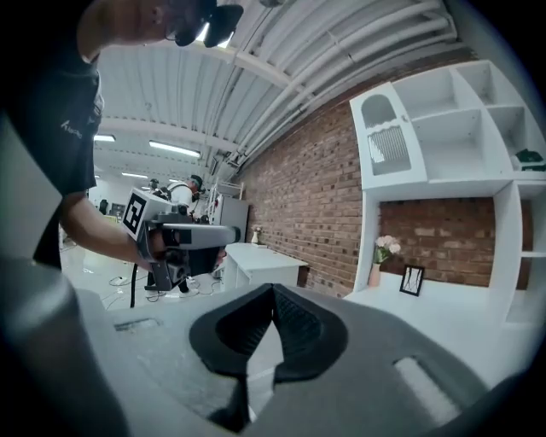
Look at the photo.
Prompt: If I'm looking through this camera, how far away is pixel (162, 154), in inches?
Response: 137.3 inches

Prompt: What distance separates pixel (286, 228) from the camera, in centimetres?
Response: 159.2 centimetres

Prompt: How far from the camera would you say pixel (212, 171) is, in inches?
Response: 162.6 inches

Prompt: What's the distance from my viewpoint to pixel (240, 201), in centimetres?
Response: 251.0 centimetres

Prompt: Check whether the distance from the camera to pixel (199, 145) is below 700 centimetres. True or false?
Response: true

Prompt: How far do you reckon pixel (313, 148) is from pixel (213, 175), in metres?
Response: 4.253 metres

